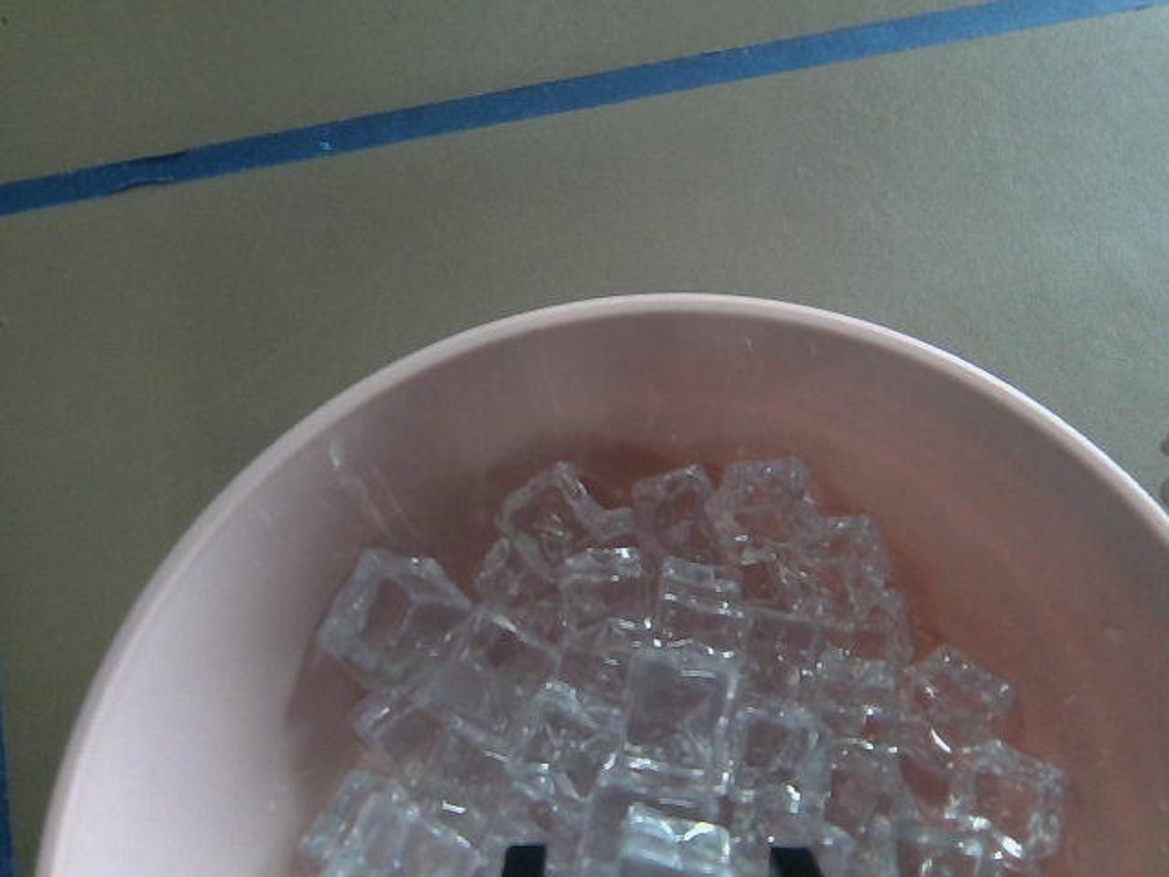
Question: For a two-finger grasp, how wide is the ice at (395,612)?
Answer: 2.7 cm.

